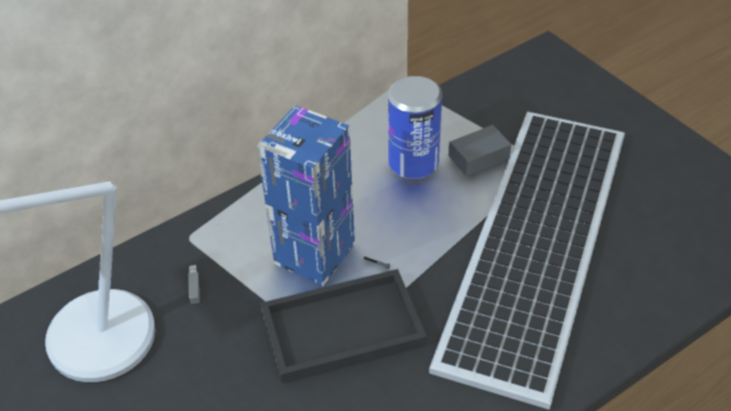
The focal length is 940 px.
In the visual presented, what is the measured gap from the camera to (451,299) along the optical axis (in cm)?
108.5

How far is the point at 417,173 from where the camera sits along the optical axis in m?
1.202

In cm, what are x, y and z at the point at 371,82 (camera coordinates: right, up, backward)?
(1.2, 23.7, -182.1)

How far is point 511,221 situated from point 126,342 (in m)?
0.472

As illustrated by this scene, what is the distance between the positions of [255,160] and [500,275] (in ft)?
2.554

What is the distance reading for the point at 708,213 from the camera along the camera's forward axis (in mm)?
1167

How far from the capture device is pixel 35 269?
1.590 meters

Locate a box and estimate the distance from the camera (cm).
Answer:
[308,193], 99.0 cm

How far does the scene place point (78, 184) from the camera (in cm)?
153.4

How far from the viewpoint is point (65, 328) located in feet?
3.432

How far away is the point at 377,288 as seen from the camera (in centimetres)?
109.0

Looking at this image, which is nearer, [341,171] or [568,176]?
[341,171]

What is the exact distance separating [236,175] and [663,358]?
3.067 ft

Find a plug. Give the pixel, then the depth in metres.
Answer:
(193, 284), 1.093 metres

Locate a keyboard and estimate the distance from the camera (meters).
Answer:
[531, 262], 1.098 meters

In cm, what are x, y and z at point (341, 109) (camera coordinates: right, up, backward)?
(-4.7, 18.6, -181.4)

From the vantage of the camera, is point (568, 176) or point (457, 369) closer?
point (457, 369)

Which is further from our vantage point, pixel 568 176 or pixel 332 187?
pixel 568 176

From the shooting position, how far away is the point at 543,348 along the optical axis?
1017 millimetres

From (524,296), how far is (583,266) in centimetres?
8.5

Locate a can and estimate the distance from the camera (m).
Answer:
(414,127), 1.143 m
